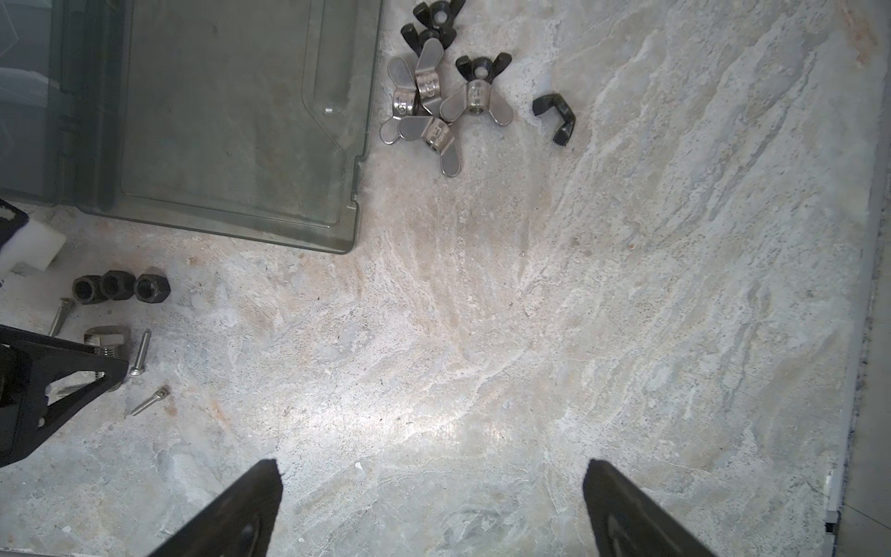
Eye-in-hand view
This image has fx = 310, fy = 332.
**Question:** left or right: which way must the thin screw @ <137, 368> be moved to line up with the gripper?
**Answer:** Right.

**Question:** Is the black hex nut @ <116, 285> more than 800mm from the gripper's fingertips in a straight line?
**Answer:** No.

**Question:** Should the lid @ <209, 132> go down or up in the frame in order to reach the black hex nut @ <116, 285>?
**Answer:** Down.

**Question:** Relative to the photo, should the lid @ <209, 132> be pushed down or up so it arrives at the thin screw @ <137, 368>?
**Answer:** Down.

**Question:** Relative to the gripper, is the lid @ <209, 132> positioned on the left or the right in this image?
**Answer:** Left.

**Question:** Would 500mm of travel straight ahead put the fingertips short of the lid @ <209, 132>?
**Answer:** No.

